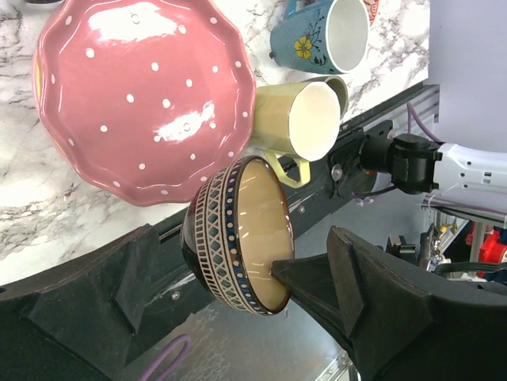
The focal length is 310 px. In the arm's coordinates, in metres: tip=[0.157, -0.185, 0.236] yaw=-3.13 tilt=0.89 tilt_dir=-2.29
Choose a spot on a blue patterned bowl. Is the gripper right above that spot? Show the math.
Blue patterned bowl: pixel (236, 230)
Spot straight below the gripper: (126, 177)
Gap right in the picture ≈ 0.012 m
Gap up in the picture ≈ -0.007 m
Picture right, in the arm's axes = (cos(yaw), sin(yaw)) = (cos(-3.13), sin(-3.13)) = (-1.000, -0.012)
Picture up, in the arm's axes = (-sin(yaw), cos(yaw)) = (0.012, -1.000)
Move = gap right * picture right + gap up * picture up = 0.012 * (-1.000, -0.012) + (-0.007) * (0.012, -1.000) = (-0.012, 0.007) m
New position = tip + move = (0.157, -0.185) + (-0.012, 0.007) = (0.145, -0.178) m
Length of the move = sqrt((-0.012)^2 + 0.007^2) = 0.014 m
Lined up (within 0.02 m)? 0.014 < 0.02, so yes
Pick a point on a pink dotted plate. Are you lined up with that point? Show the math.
Pink dotted plate: pixel (145, 83)
Spot straight below the gripper: (126, 177)
Gap right in the picture ≈ 0.024 m
Gap up in the picture ≈ 0.081 m
Picture right, in the arm's axes = (cos(yaw), sin(yaw)) = (cos(-3.13), sin(-3.13)) = (-1.000, -0.012)
Picture up, in the arm's axes = (-sin(yaw), cos(yaw)) = (0.012, -1.000)
Move = gap right * picture right + gap up * picture up = 0.024 * (-1.000, -0.012) + 0.081 * (0.012, -1.000) = (-0.023, -0.081) m
New position = tip + move = (0.157, -0.185) + (-0.023, -0.081) = (0.134, -0.266) m
Length of the move = sqrt((-0.023)^2 + (-0.081)^2) = 0.084 m
Lined up (within 0.02 m)? 0.084 >= 0.02, so no
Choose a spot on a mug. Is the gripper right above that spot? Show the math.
Mug: pixel (321, 39)
Spot straight below the gripper: (126, 177)
Gap right in the picture ≈ 0.197 m
Gap up in the picture ≈ 0.132 m
Picture right, in the arm's axes = (cos(yaw), sin(yaw)) = (cos(-3.13), sin(-3.13)) = (-1.000, -0.012)
Picture up, in the arm's axes = (-sin(yaw), cos(yaw)) = (0.012, -1.000)
Move = gap right * picture right + gap up * picture up = 0.197 * (-1.000, -0.012) + 0.132 * (0.012, -1.000) = (-0.195, -0.134) m
New position = tip + move = (0.157, -0.185) + (-0.195, -0.134) = (-0.038, -0.319) m
Length of the move = sqrt((-0.195)^2 + (-0.134)^2) = 0.237 m
Lined up (within 0.02 m)? 0.237 >= 0.02, so no
